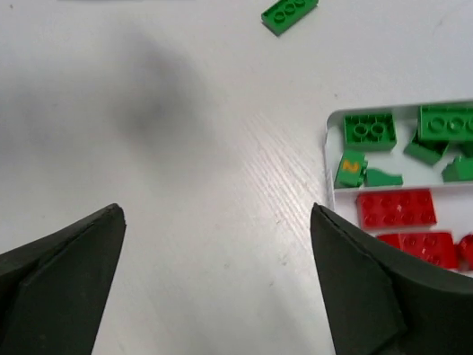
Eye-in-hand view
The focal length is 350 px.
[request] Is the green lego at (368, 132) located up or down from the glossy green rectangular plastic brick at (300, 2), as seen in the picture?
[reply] down
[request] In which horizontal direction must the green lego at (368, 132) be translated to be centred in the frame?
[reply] left
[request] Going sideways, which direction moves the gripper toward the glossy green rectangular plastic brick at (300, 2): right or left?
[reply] right
